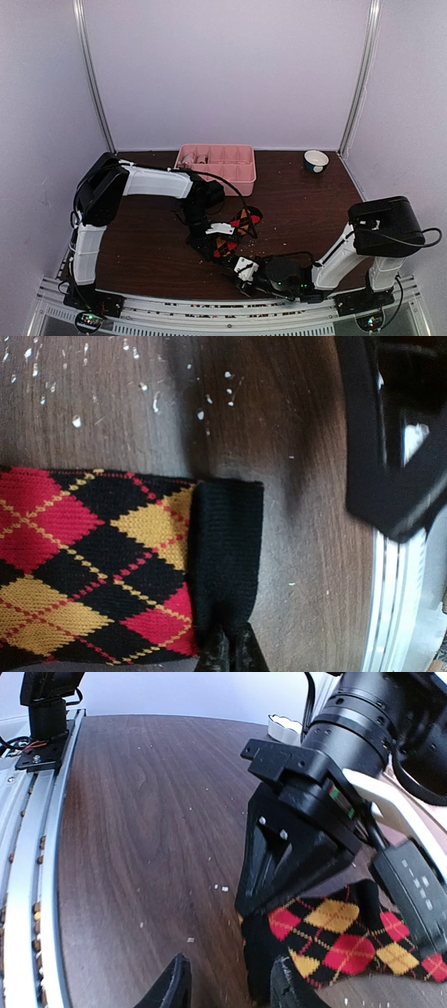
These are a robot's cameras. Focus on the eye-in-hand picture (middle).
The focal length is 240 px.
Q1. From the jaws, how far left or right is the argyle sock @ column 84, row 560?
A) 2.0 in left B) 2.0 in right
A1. A)

